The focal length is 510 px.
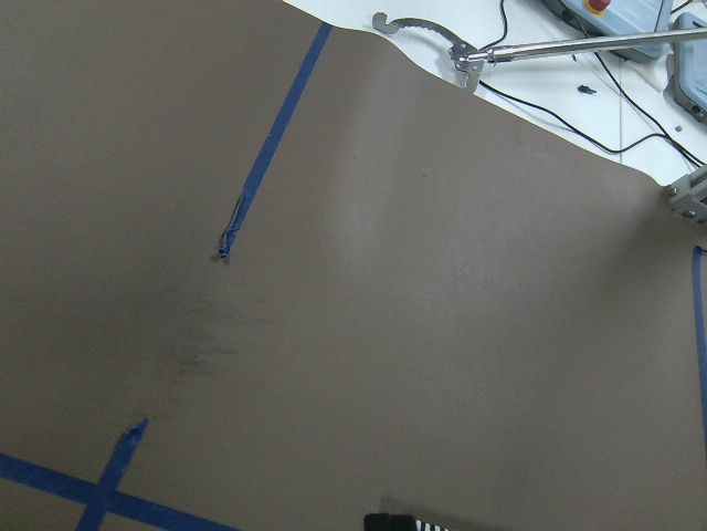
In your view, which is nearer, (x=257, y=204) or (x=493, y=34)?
(x=257, y=204)

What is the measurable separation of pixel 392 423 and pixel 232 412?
0.099 m

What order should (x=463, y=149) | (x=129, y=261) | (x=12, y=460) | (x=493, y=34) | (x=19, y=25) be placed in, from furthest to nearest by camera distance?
1. (x=493, y=34)
2. (x=463, y=149)
3. (x=19, y=25)
4. (x=129, y=261)
5. (x=12, y=460)

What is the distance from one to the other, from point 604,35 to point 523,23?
0.419ft

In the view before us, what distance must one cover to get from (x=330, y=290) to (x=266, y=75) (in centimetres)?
18.4

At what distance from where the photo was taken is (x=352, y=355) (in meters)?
0.332

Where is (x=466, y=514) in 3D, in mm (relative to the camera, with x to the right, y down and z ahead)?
(69, 150, 313)

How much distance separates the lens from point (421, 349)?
35.0 centimetres

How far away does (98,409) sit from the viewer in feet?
0.892

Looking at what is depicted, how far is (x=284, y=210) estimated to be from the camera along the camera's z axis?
1.178ft

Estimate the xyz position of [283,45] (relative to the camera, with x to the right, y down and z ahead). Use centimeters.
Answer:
(-5.8, -18.3, 42.2)

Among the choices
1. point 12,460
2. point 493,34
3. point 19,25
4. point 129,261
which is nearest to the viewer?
point 12,460

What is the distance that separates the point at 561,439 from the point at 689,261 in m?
0.244

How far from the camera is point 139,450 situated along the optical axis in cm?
27.0

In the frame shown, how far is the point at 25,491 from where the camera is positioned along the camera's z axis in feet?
0.811

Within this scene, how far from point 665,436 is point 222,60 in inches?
17.42

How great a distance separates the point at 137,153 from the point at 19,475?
200 mm

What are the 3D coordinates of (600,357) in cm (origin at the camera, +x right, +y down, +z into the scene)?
(19.0, 6.9, 39.7)

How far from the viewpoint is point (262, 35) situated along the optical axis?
0.419m

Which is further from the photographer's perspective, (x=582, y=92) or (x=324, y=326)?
(x=582, y=92)

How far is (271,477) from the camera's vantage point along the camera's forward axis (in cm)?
28.6

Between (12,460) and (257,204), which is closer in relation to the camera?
(12,460)

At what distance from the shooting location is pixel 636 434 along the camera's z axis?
37.9cm
